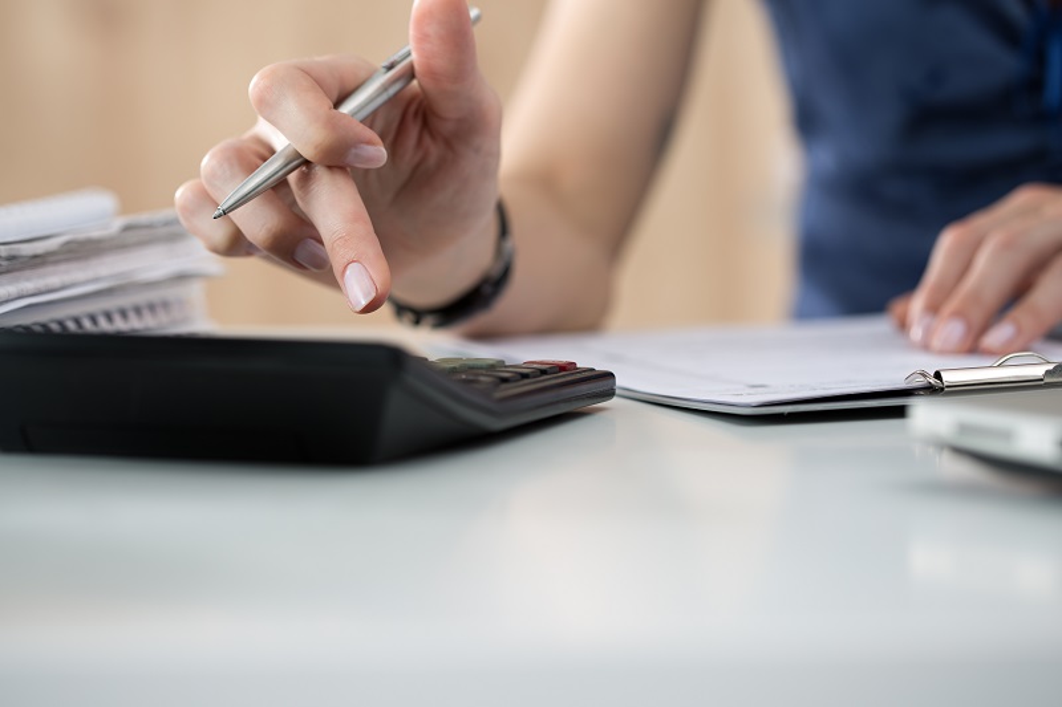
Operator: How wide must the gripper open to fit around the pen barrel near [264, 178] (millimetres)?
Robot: About 10 mm, judging by the image.
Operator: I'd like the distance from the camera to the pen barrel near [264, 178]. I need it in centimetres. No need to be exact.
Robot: About 70 cm from the camera.
